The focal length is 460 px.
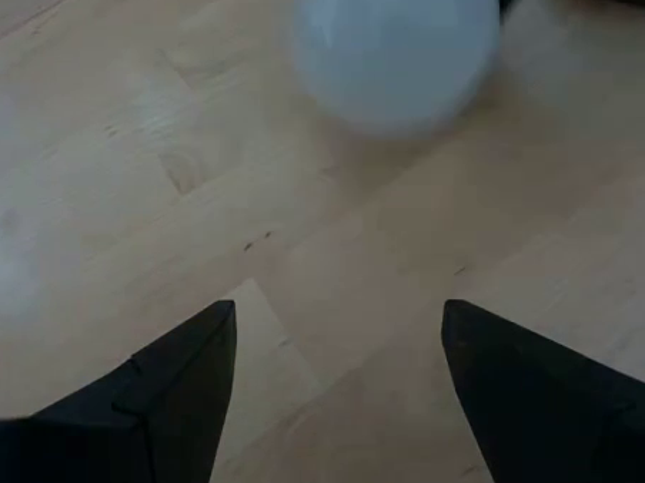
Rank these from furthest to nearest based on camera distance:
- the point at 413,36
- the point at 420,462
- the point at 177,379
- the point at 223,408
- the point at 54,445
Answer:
the point at 413,36, the point at 420,462, the point at 223,408, the point at 177,379, the point at 54,445

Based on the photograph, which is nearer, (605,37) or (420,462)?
(420,462)

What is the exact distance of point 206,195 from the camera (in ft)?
0.52

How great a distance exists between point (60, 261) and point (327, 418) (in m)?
0.10

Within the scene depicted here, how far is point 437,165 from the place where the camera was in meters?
0.15

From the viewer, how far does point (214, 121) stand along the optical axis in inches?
6.80

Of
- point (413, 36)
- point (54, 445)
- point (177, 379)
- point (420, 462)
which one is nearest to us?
point (54, 445)

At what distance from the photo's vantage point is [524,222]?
14.3 cm

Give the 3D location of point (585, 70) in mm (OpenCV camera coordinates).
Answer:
(92, -60, 165)

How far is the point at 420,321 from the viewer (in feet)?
0.44

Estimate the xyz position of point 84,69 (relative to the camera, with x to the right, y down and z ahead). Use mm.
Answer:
(-103, -75, 193)

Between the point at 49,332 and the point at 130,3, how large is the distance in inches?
6.09

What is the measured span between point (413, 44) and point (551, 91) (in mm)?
54

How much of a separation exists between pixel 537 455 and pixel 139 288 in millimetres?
119

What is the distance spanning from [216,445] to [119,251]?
3.46 inches

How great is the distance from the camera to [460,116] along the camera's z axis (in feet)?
0.53

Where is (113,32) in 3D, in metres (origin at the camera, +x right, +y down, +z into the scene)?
(-0.094, -0.094, 0.201)

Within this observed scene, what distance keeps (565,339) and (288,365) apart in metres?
0.08

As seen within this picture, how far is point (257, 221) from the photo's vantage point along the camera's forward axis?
152 mm

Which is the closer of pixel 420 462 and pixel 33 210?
pixel 420 462

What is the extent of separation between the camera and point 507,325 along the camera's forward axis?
91 mm

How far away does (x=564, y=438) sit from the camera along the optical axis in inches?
2.67

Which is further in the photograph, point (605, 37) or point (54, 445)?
point (605, 37)
